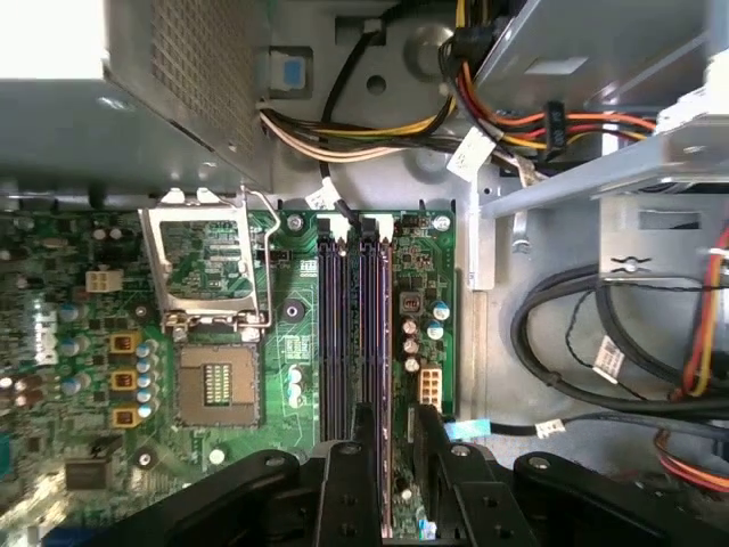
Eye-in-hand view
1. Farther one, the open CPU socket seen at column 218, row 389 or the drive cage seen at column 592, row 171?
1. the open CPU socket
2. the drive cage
1
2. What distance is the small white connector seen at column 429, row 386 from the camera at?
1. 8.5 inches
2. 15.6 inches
1
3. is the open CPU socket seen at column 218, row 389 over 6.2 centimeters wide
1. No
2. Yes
1
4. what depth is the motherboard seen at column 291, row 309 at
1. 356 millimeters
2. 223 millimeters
2
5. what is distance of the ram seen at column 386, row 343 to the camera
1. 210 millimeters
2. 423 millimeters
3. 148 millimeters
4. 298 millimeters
1
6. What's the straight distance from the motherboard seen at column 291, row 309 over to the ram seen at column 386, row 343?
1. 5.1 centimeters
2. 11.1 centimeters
1
